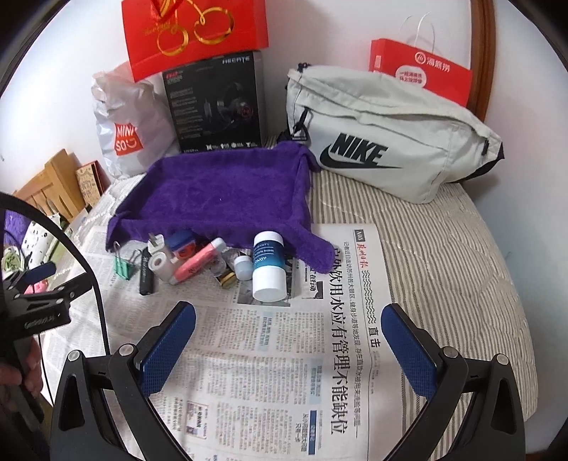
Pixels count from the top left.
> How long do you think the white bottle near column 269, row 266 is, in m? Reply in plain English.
The longest side of the white bottle near column 269, row 266 is approximately 0.082 meters.
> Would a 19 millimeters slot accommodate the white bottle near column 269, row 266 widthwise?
no
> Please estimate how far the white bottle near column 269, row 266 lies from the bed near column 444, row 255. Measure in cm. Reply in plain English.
The straight-line distance between the white bottle near column 269, row 266 and the bed near column 444, row 255 is 25.3 centimeters.
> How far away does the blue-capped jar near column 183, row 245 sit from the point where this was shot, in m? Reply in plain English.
The blue-capped jar near column 183, row 245 lies at roughly 0.258 meters from the camera.
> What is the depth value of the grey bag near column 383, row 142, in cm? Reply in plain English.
Seen from the camera, the grey bag near column 383, row 142 lies at a depth of 28.9 centimeters.
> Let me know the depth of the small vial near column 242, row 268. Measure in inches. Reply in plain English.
The small vial near column 242, row 268 appears at a camera distance of 9.6 inches.
